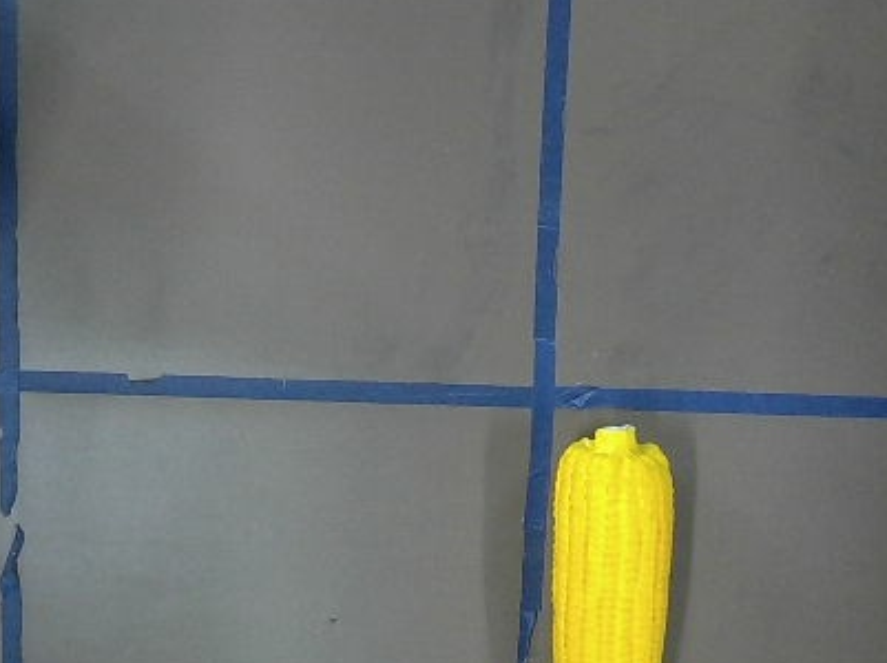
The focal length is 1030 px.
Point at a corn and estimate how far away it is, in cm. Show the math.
Position in the image: (613, 513)
Endpoints: (554, 632), (664, 632)
Apparent span = 664 − 554 = 110 px
Real span ≈ 4.7 cm
Depth = focal length × real span ÷ apparent span = 1030 × 4.7 ÷ 110 = 44.0 cm
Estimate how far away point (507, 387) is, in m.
0.464
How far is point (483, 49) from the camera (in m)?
0.446
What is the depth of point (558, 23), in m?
0.444
